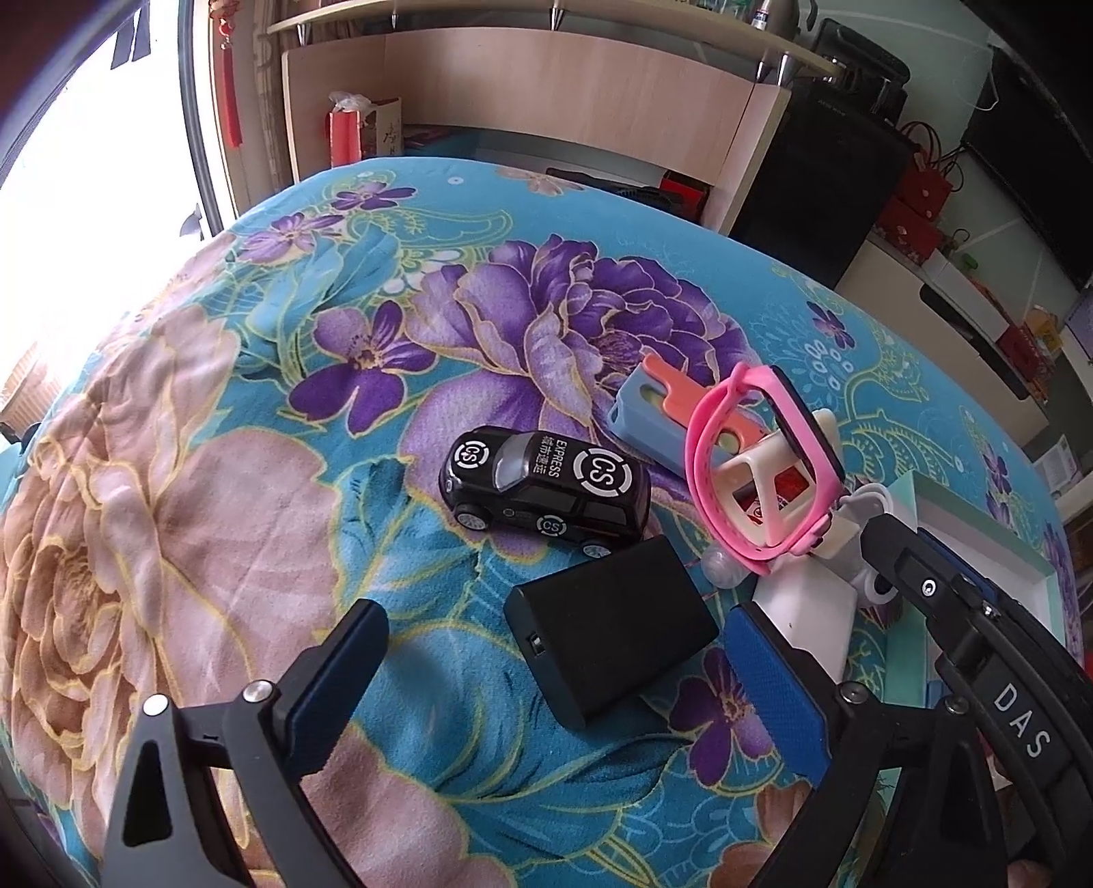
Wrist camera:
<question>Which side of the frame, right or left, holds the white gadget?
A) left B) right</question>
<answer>B)</answer>
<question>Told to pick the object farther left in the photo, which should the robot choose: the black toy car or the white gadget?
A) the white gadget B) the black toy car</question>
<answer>B)</answer>
